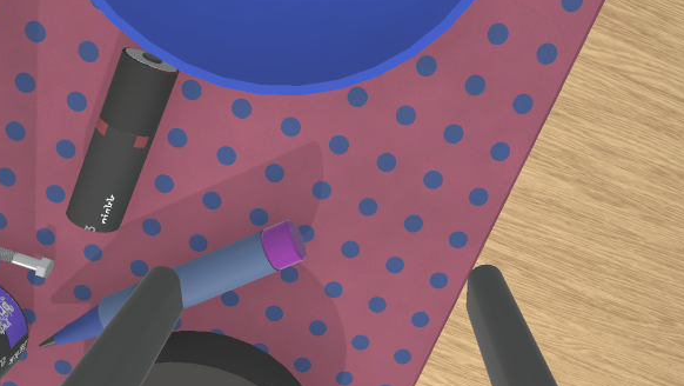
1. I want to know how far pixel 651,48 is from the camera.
111.5 centimetres.
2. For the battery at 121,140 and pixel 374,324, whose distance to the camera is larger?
Pixel 374,324.
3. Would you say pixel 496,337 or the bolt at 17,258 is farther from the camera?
The bolt at 17,258.
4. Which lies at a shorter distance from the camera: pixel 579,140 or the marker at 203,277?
The marker at 203,277.
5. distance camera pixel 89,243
24.6 centimetres.
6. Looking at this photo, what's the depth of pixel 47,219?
24.3 centimetres.
